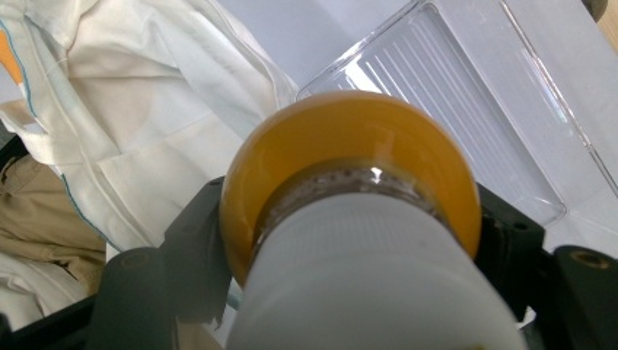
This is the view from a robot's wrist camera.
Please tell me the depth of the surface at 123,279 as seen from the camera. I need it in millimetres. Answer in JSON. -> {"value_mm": 63}
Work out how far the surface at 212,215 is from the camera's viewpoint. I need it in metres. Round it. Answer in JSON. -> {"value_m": 0.09}
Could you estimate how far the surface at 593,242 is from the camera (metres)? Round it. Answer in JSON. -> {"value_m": 0.32}
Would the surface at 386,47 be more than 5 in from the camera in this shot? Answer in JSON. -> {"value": true}
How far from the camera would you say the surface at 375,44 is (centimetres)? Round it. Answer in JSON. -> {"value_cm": 29}
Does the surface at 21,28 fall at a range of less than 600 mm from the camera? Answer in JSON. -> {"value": true}
